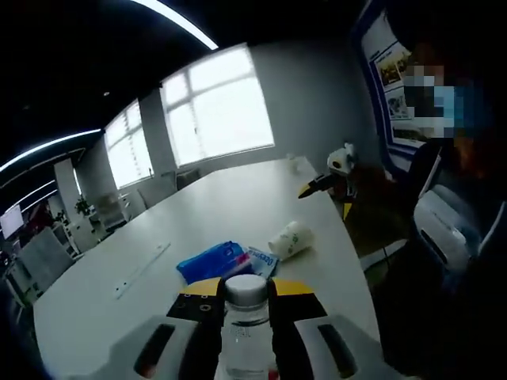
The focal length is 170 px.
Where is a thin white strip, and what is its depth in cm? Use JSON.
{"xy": [141, 269], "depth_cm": 41.3}
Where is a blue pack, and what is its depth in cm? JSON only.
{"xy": [212, 261], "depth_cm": 29.0}
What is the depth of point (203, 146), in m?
2.575
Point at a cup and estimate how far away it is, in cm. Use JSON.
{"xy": [290, 239], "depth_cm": 34.3}
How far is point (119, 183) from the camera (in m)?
3.359
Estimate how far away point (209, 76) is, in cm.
205.5
